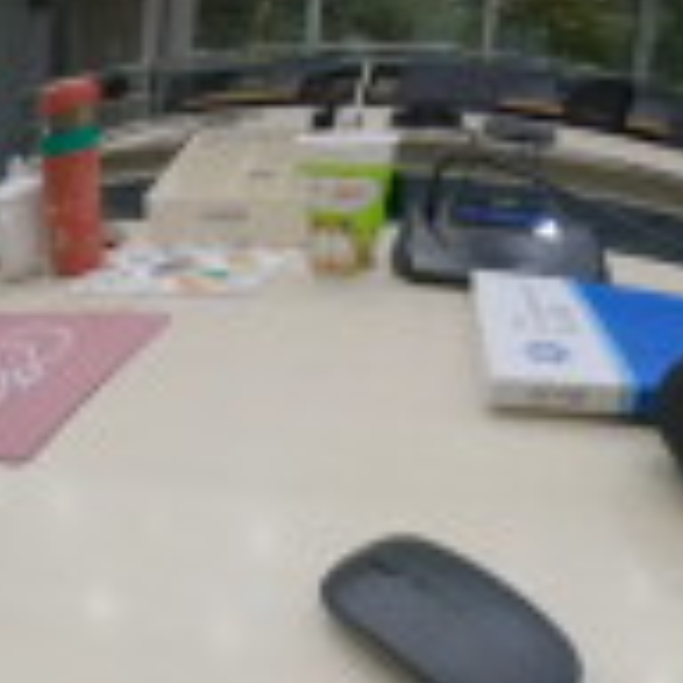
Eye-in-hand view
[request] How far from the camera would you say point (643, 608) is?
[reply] Maybe 23.4 cm.
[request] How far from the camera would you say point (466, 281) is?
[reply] Maybe 56.7 cm.
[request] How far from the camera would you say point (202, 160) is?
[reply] Maybe 75.5 cm.
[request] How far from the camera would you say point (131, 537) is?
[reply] Maybe 28.7 cm.
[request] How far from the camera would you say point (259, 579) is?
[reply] Maybe 26.0 cm.
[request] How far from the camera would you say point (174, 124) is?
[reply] Maybe 219.5 cm.
